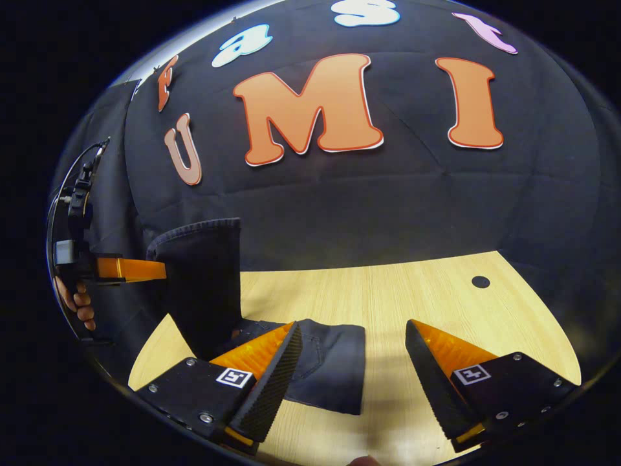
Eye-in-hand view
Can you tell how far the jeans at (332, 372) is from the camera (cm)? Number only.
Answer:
30.3
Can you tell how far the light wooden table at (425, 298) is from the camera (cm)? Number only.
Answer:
44.1
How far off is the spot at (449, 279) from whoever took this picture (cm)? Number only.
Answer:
47.0
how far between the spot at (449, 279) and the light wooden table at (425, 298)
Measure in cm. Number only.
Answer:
11.1
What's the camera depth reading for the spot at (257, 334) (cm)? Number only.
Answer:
42.9
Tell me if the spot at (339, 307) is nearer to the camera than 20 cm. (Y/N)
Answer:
N
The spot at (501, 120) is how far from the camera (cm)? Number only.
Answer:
26.9
